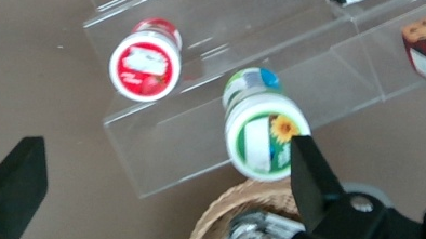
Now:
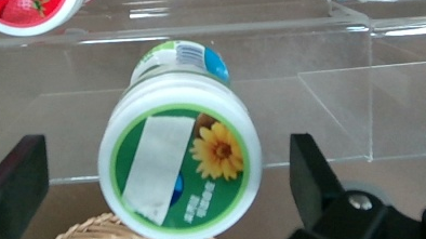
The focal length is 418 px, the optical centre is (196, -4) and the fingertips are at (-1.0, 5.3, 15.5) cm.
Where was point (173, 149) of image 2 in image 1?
[262, 135]
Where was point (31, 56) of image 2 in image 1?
[161, 107]
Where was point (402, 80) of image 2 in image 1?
[390, 41]
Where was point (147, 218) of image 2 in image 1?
[262, 170]
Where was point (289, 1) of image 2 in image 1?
[303, 11]
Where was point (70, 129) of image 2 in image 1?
[198, 140]
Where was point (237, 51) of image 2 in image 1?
[279, 61]
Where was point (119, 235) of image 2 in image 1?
[245, 197]
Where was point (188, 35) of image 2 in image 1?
[247, 63]
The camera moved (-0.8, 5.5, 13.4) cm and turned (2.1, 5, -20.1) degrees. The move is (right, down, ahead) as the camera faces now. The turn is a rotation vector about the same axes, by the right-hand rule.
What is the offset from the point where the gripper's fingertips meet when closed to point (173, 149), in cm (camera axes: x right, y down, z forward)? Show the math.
Match in image 1: (262, 135)
Lens distortion: small, but there's too little parallax to triangulate reliably
Depth: about 13.4 cm
Right of the camera = (x - centre x) * depth / focal length = (173 - 196) * 13.4 / 418 = -0.7 cm
Down from the camera = (y - centre y) * depth / focal length = (149 - (-4)) * 13.4 / 418 = 4.9 cm
From the fingertips = (right, down, depth) - fingertips = (-0.7, 4.9, 13.4) - (-1.0, 5.3, 15.5) = (0.3, -0.4, -2.1) cm
Would the fingertips close on that exact spot? yes
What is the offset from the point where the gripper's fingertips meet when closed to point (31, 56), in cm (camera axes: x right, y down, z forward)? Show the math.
Match in image 1: (161, 107)
Lens distortion: small
With the camera's turn undone = (161, 107) rotated by (-2.1, -5, 20.1) degrees = (84, 99)
Parallax in x = 84 - 31 = 53 px
Pixels from centre = 84 - 196 = -112 px
Depth = (focal length * move right - pixels from centre * move ahead) / parallax = (418 * (-0.8) - (-112) * 13.4) / 53 = (-334.4 - (-1500.8)) / 53 = 1166.4 / 53 = 22.0 cm
Right of the camera = (x - centre x) * depth / focal length = (31 - 196) * 22.0 / 418 = -8.7 cm
Down from the camera = (y - centre y) * depth / focal length = (56 - (-4)) * 22.0 / 418 = 3.2 cm
From the fingertips = (right, down, depth) - fingertips = (-8.7, 3.2, 22.0) - (-1.0, 5.3, 15.5) = (-7.7, -2.1, 6.5) cm
Would the fingertips close on that exact spot? no
